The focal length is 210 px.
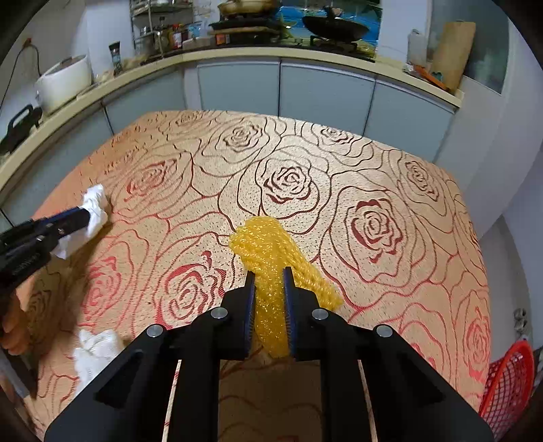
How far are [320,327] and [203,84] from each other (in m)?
0.974

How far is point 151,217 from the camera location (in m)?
0.181

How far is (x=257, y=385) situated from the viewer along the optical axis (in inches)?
3.89

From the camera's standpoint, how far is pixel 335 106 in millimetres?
694

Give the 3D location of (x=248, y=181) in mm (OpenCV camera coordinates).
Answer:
(-22, -43, 212)

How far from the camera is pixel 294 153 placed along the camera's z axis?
9.84 inches

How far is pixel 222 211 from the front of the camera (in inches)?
7.33

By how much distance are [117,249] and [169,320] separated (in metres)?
0.090

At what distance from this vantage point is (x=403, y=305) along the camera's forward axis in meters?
0.128

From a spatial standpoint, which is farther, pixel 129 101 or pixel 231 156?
pixel 129 101

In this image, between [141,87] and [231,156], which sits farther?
[141,87]

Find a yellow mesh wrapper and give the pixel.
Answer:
(268, 244)

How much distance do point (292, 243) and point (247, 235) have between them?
3.1cm

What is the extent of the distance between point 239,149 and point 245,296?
208 millimetres

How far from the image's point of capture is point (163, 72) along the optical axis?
0.585 metres

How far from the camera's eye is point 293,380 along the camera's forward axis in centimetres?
10.1

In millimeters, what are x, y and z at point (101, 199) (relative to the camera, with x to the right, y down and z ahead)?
(-173, -25, 162)

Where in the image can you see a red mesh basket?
(508, 384)

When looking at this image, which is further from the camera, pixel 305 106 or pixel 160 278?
pixel 305 106
